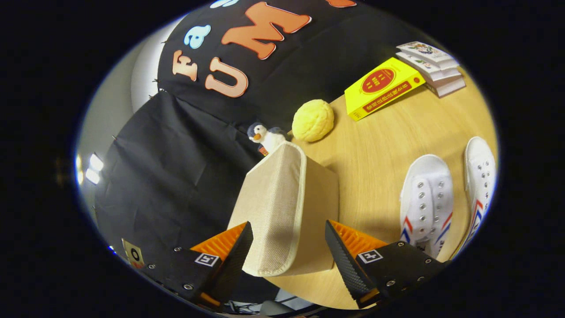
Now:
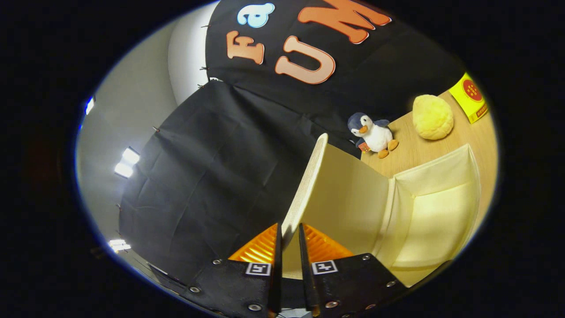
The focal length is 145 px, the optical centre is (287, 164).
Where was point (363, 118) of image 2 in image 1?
[256, 127]
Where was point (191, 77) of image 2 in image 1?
[146, 87]
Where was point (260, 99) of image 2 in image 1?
[195, 110]
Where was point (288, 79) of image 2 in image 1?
[215, 93]
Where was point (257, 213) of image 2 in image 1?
[191, 209]
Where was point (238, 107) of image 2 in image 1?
[176, 118]
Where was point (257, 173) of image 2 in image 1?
[189, 175]
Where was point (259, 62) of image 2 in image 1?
[193, 79]
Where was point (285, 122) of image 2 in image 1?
[213, 129]
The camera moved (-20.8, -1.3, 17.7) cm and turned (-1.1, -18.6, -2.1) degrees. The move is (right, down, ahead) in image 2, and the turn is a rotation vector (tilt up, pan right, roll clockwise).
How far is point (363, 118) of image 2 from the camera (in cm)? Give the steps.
Match in image 1: (256, 127)
Lens distortion: too large to triangulate
Depth ~ 47.4 cm
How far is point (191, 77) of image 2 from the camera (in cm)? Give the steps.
Match in image 1: (146, 87)
Lens distortion: too large to triangulate
Depth ~ 101.8 cm
